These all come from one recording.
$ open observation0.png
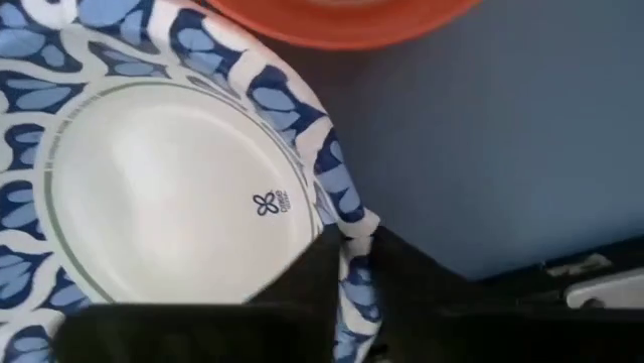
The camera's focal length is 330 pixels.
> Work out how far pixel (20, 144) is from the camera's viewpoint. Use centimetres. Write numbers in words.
Thirteen centimetres
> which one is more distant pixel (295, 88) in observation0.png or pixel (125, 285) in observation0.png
Pixel (125, 285) in observation0.png
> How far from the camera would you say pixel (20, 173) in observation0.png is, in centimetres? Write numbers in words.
Fourteen centimetres
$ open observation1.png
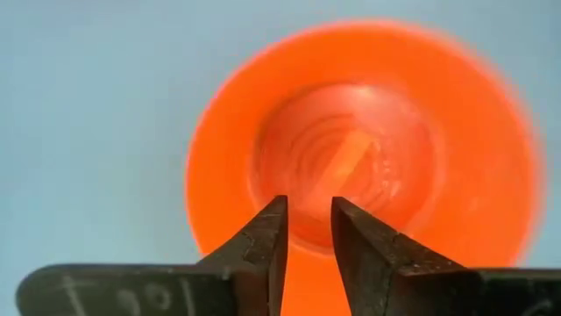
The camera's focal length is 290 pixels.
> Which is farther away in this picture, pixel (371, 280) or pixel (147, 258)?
Pixel (147, 258)
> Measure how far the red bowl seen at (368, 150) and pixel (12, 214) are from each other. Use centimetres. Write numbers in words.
Nineteen centimetres
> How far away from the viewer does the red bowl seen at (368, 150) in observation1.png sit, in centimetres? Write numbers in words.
Thirteen centimetres
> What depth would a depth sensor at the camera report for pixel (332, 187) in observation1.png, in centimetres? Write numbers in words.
Thirteen centimetres
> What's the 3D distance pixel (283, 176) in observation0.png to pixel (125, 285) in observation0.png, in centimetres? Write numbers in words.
Ten centimetres
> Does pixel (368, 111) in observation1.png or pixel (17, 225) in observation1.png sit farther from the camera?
Pixel (17, 225) in observation1.png
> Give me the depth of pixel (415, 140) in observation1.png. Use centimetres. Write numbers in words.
Thirteen centimetres
